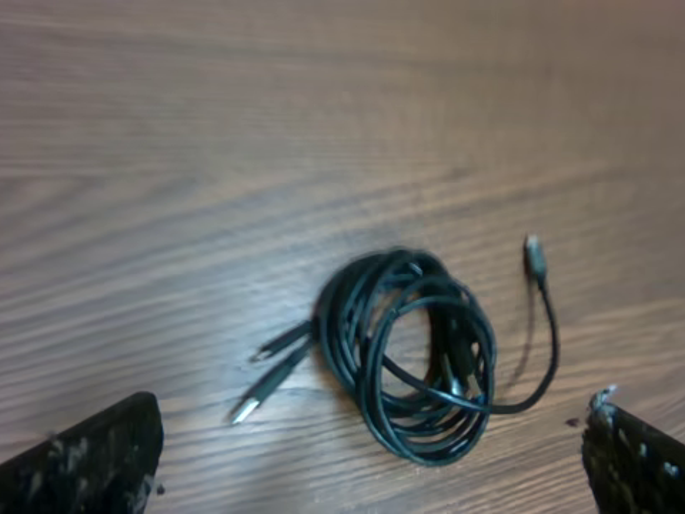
Which sits closer to the camera, the surface at (393, 433) or the surface at (477, 29), in this frame?
The surface at (393, 433).
Which sits closer to the camera, the surface at (550, 49) or the surface at (120, 337), in this frame?
The surface at (120, 337).
Range to the surface at (37, 321)?
Roughly 230 mm.
Calculate the distance from the surface at (393, 433) to the surface at (167, 476).
Roughly 110 mm.
